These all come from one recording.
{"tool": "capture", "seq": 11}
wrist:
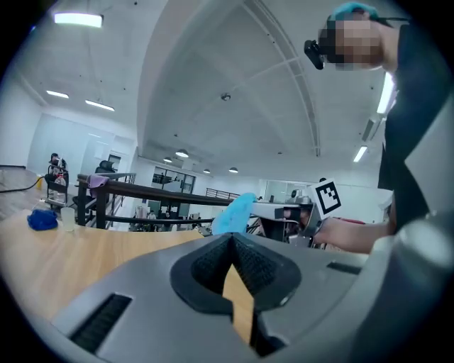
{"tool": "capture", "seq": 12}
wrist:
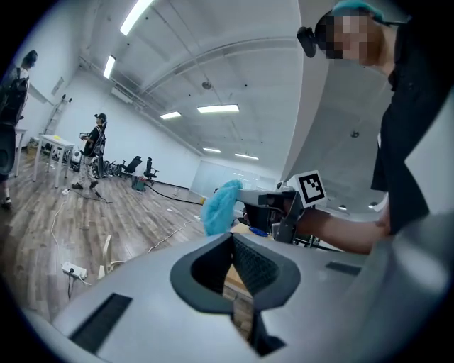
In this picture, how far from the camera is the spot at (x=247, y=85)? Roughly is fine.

2.3 m.

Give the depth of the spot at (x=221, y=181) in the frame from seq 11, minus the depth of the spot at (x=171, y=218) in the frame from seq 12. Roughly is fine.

4.4 m.

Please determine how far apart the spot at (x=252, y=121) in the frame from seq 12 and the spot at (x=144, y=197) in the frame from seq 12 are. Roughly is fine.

4.4 m.

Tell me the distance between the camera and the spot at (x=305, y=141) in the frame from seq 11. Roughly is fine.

3.5 m.

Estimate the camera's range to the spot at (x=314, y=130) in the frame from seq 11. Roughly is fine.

2.7 m.

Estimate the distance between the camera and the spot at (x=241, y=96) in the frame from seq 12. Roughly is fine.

2.7 m.

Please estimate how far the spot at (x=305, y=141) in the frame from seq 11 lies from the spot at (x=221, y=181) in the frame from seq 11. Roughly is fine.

4.8 m.

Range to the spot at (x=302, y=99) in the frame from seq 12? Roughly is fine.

0.9 m.

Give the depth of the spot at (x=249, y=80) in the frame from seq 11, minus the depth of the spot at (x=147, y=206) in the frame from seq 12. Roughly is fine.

-0.5 m.

